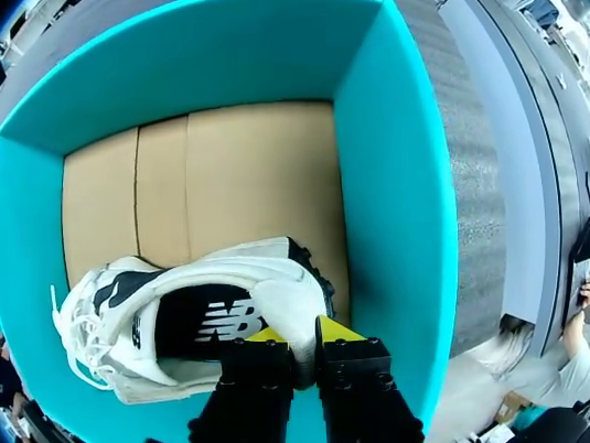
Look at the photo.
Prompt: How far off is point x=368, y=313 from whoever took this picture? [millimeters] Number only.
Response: 165

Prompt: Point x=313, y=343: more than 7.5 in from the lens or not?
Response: no

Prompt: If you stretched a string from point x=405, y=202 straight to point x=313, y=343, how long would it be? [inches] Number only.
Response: 3.2

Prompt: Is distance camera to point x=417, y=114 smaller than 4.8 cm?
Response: no

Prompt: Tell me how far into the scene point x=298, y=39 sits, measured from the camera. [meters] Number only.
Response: 0.120

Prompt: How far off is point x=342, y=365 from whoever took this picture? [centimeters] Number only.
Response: 7.1

